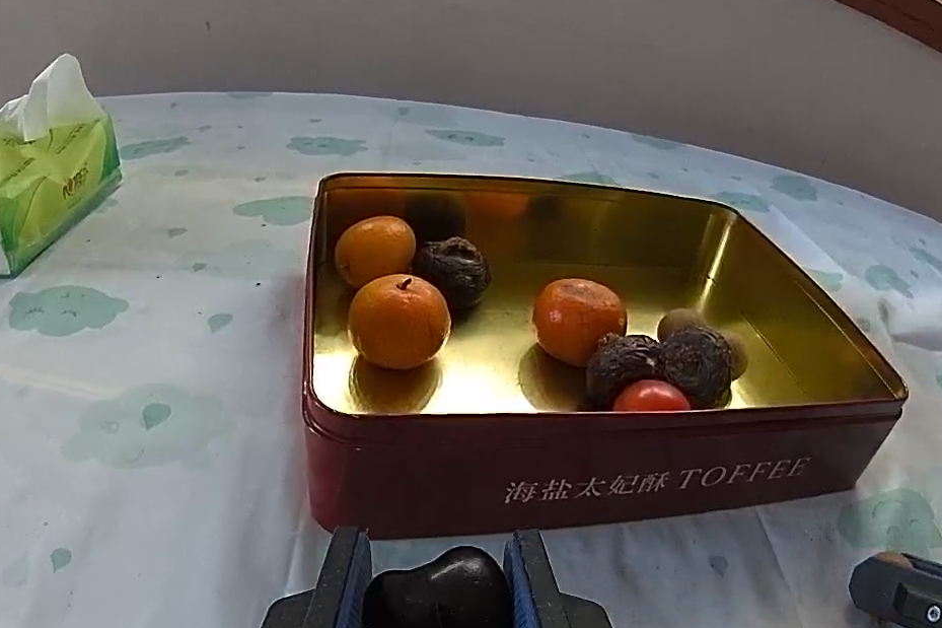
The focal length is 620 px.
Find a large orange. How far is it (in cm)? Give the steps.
Pixel: (400, 322)
Opposite edges: (351, 305), (445, 339)
Apparent size = √((445 − 351)² + (339 − 305)²) = 100 px
Actual size ≈ 4.0 cm
Distance = focal length × actual size ÷ apparent size = 620 × 4.0 ÷ 100 = 24.8 cm
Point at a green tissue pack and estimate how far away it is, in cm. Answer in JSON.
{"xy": [33, 165], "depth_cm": 29.4}
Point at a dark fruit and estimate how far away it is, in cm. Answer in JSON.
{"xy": [439, 619], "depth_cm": 10.7}
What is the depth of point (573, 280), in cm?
26.8
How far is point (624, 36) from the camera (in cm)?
61.5
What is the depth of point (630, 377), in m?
0.231
